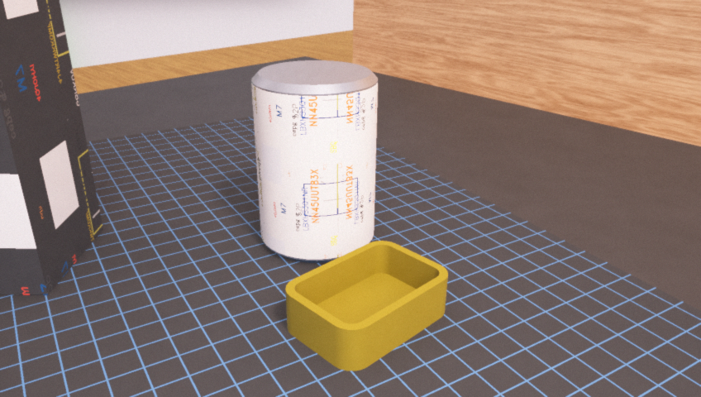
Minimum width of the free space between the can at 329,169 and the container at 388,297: 2 centimetres
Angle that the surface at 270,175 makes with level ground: 90 degrees
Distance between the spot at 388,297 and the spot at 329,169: 8 centimetres
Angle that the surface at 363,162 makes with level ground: 90 degrees
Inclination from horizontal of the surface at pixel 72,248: 90 degrees
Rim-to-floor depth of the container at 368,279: 2 centimetres
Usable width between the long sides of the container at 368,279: 4 centimetres
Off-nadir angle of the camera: 65 degrees
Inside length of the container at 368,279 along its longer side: 7 centimetres
